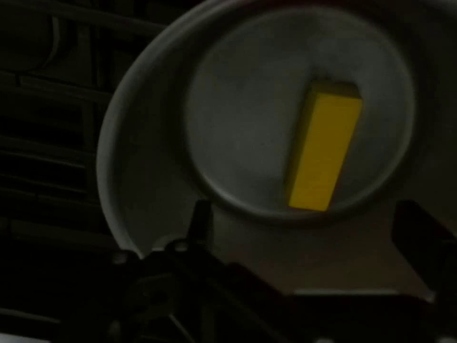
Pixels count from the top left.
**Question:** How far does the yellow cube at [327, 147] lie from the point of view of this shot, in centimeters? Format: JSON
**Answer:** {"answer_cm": 20.8}

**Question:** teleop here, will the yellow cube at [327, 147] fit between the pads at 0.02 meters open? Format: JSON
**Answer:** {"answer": false}

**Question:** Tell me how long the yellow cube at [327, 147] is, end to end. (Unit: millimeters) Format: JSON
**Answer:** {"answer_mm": 83}

